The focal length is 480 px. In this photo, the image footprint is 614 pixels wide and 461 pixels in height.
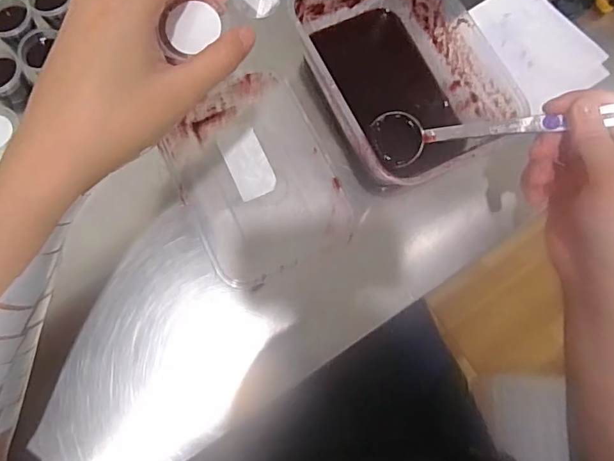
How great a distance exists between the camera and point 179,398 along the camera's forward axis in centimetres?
41.2

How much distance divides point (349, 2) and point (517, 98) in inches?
5.89

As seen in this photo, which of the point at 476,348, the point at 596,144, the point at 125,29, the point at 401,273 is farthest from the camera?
the point at 476,348

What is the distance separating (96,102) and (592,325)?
0.324 m

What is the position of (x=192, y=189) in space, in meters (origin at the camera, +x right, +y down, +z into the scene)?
(-0.093, -0.034, 0.378)

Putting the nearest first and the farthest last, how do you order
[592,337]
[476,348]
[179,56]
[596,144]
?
[179,56]
[596,144]
[592,337]
[476,348]

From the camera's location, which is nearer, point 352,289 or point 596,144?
point 596,144

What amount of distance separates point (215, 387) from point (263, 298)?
10.8cm

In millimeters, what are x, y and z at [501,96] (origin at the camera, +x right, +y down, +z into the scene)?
(138, -97, 353)

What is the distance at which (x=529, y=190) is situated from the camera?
333mm

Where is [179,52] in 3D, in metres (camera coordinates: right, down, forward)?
(-0.068, -0.095, 0.243)

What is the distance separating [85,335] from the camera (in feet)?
1.180

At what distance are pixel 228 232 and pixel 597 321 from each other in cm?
25.4

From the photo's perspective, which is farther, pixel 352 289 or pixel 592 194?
pixel 352 289

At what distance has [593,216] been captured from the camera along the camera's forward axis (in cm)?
30.6

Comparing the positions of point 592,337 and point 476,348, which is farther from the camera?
point 476,348

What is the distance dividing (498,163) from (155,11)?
0.303 meters

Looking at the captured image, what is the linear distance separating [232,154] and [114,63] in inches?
7.37

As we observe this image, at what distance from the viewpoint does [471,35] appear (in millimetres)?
351

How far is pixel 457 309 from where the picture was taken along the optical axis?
1113 millimetres

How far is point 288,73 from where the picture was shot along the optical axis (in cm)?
40.2

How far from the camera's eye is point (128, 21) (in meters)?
0.200

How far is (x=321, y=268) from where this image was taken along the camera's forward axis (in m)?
0.383
